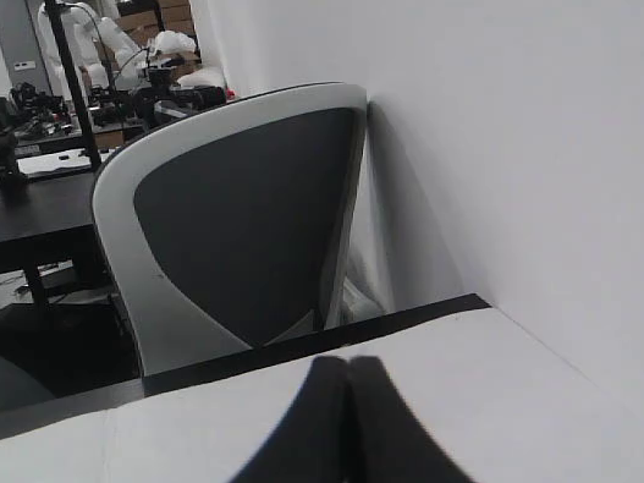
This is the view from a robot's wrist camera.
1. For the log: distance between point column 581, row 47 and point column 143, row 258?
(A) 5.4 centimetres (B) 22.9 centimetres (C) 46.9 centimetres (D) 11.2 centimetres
(C) 46.9 centimetres
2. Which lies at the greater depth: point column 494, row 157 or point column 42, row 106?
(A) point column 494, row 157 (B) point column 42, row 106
(B) point column 42, row 106
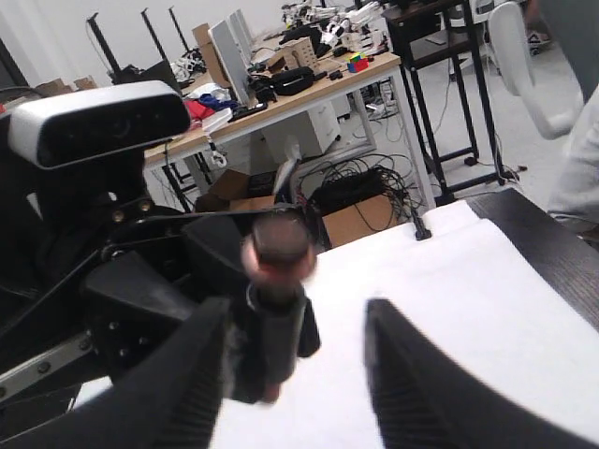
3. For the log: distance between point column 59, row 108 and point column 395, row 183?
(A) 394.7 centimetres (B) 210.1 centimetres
(B) 210.1 centimetres
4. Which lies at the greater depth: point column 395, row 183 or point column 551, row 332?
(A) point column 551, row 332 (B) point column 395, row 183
(B) point column 395, row 183
